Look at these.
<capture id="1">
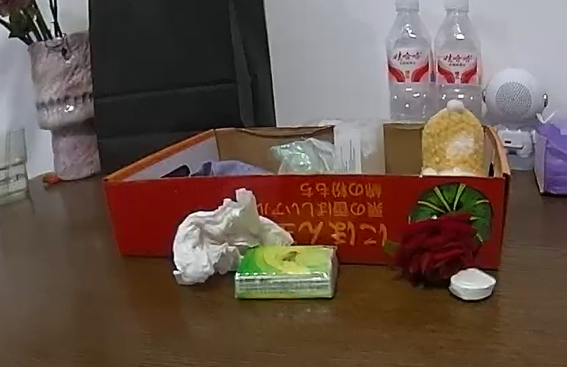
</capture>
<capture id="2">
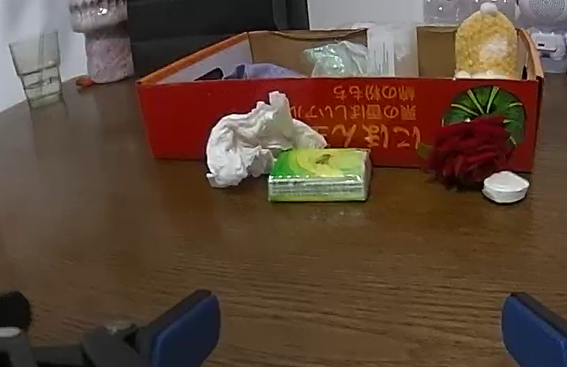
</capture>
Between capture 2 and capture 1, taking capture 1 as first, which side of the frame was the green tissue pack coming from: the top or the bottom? the bottom
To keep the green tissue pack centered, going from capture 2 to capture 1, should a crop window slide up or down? down
